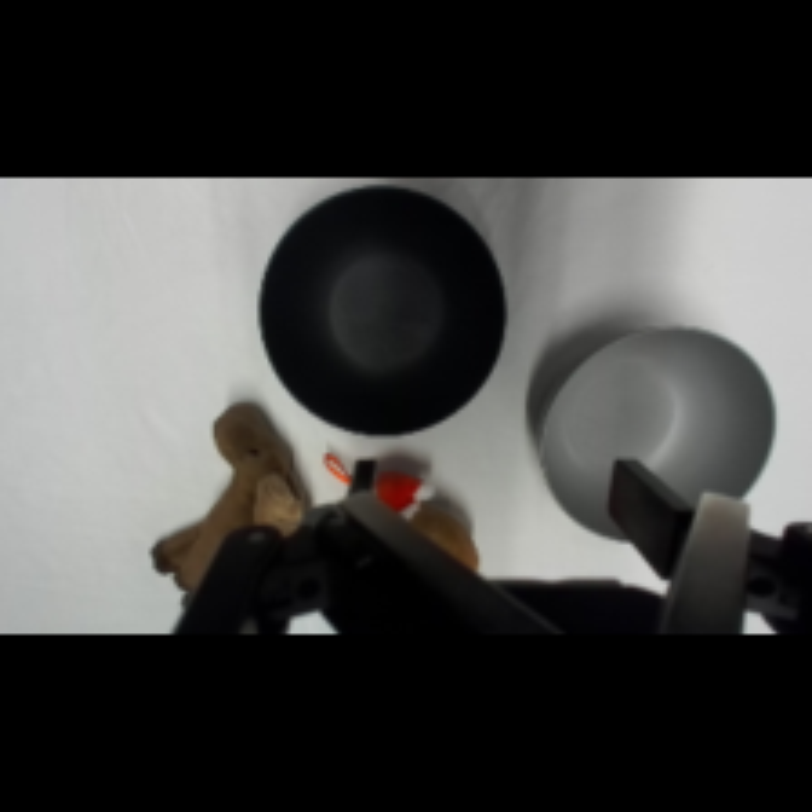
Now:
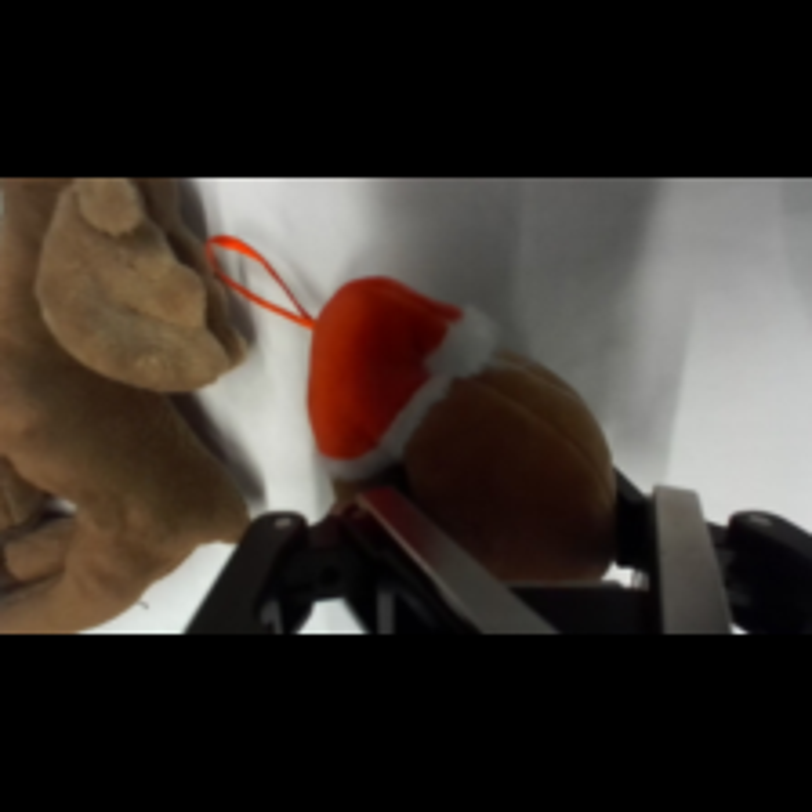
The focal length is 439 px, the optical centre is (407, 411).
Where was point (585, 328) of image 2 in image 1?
[448, 503]
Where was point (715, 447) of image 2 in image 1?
[507, 551]
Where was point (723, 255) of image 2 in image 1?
[500, 479]
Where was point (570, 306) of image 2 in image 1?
[442, 495]
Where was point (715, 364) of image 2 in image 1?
[502, 518]
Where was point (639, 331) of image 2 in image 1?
[470, 505]
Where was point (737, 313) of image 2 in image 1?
[509, 499]
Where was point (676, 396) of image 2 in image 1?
[487, 530]
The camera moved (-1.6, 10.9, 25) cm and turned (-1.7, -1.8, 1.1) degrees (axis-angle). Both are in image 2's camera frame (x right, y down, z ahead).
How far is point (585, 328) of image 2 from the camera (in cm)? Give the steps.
Match in image 1: (448, 503)
Lens distortion: small
Without the rotation = (448, 503) rotated by (1.7, 1.8, -1.1) degrees = (463, 489)
Shift in y = 489 - 328 = 161 px
Pixels from centre = 489 - 411 = 78 px
Depth = (focal length * move down - pixels from centre * move ahead) / shift = (439 * 10.9 - 78 * 25) / 161 = (4785.1 - 1950) / 161 = 2835.1 / 161 = 17.6 cm
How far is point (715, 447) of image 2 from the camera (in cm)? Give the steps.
Match in image 1: (507, 551)
Lens distortion: small
Without the rotation = (507, 551) rotated by (1.7, 1.8, -1.1) degrees = (523, 536)
Shift in x = 523 - 715 = -192 px
Pixels from centre = 523 - 407 = 116 px
Depth = (focal length * move right - pixels from centre * move ahead) / shift = (439 * (-1.6) - 116 * 25) / (-192) = (-702.4 - 2900) / (-192) = -3602.4 / (-192) = 18.8 cm
